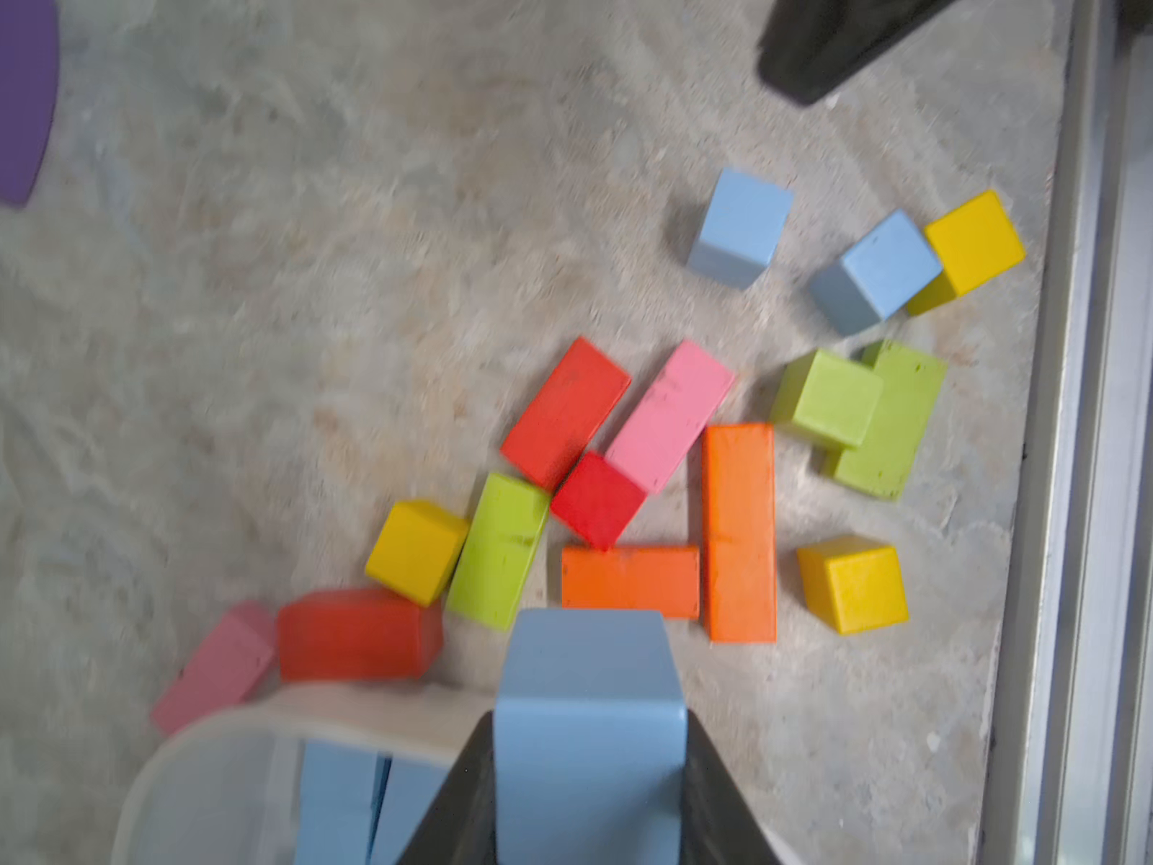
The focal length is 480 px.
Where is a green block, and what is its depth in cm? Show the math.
Position in the image: (506, 527)
Opposite edges: (475, 620), (522, 482)
Apparent size = sqrt((522 - 475)^2 + (620 - 482)^2) = 146 px
Physical size ≈ 5.9 cm
Depth = focal length * physical size / apparent size = 480 * 5.9 / 146 = 19.4 cm
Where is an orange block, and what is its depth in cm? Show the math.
Position in the image: (625, 578)
Opposite edges: (562, 582), (699, 583)
Apparent size = sqrt((699 - 562)^2 + (583 - 582)^2) = 137 px
Physical size ≈ 5.8 cm
Depth = focal length * physical size / apparent size = 480 * 5.8 / 137 = 20.3 cm
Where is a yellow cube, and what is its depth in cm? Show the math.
Position in the image: (976, 241)
Opposite edges: (934, 222), (974, 289)
Apparent size = sqrt((974 - 934)^2 + (289 - 222)^2) = 78 px
Physical size ≈ 2.9 cm
Depth = focal length * physical size / apparent size = 480 * 2.9 / 78 = 17.8 cm
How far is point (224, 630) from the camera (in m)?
0.207
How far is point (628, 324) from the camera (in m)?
0.218
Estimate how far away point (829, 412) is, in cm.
19.4
